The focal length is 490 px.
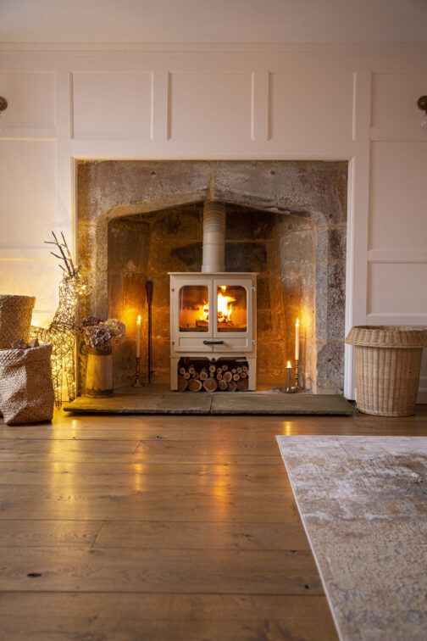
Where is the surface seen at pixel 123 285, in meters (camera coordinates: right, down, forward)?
(-0.76, -0.30, 4.13)

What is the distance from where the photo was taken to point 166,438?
275 centimetres

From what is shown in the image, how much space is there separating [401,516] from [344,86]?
315 centimetres

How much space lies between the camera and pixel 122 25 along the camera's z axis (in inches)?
135

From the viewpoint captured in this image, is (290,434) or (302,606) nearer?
(302,606)

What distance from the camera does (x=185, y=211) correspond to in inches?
177

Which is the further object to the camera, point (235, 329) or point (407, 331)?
point (235, 329)

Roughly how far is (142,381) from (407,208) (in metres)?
2.59

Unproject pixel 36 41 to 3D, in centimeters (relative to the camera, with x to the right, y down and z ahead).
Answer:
(-131, -206, 359)

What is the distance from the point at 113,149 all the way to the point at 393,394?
8.88ft

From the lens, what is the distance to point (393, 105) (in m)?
3.69

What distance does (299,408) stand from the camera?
334 centimetres

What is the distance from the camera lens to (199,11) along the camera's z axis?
3242mm

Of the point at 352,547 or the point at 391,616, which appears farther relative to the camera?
the point at 352,547

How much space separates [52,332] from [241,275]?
4.90 ft

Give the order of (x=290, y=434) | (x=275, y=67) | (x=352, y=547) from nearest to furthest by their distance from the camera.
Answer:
1. (x=352, y=547)
2. (x=290, y=434)
3. (x=275, y=67)

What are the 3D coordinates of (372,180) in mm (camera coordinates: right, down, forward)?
(1211, -1069, 3713)

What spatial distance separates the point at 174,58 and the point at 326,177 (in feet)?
4.77

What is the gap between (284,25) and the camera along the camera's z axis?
3.42 metres

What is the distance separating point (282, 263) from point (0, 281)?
2.37 metres

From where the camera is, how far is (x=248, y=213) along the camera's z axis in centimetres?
452

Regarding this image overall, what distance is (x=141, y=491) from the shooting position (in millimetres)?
2002

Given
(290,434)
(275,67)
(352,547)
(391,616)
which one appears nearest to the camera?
(391,616)
